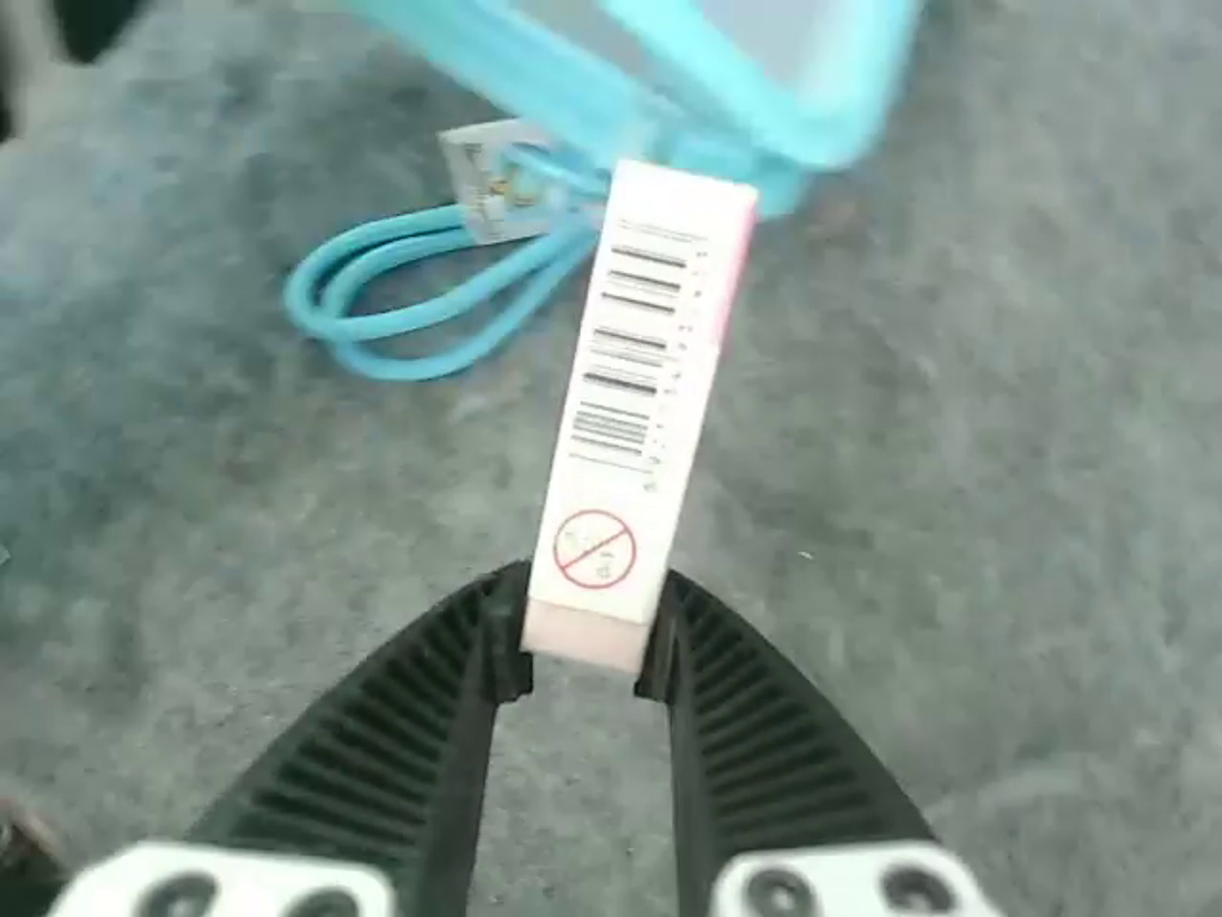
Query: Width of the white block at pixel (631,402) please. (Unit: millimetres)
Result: 17 mm.
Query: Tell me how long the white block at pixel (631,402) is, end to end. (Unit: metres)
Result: 0.064 m.
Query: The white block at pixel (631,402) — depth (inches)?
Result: 4.3 in.
